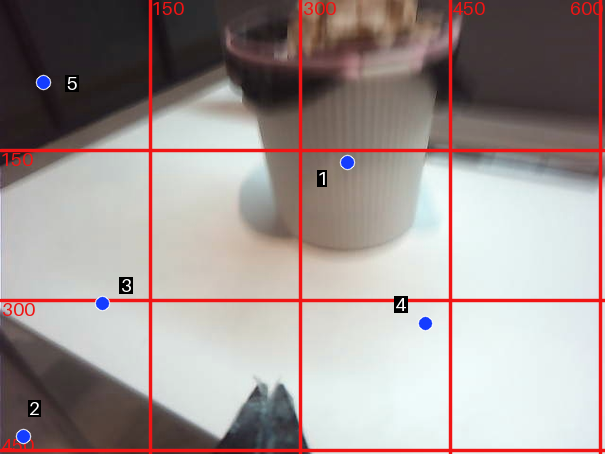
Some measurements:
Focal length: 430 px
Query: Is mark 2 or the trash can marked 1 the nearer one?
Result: It's the trash can marked 1.
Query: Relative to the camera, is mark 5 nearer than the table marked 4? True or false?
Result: False.
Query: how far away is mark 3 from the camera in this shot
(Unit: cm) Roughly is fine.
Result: Approximately 50 centimeters.
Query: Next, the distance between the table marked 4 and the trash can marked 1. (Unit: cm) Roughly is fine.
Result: 18 centimeters
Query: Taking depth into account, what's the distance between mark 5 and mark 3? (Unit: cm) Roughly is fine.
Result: I get 290 centimeters.
